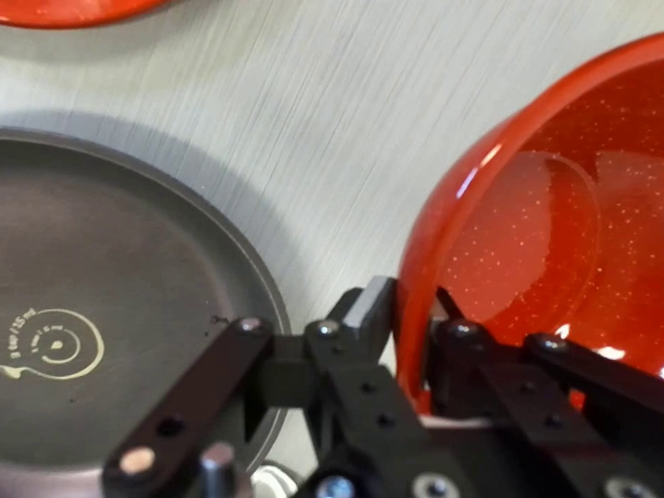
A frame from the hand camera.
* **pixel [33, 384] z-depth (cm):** 34.5
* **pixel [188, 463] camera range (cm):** 8.2
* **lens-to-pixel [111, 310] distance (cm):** 33.6
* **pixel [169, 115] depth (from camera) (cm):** 29.6
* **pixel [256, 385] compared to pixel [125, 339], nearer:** pixel [256, 385]
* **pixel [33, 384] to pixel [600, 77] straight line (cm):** 37.6
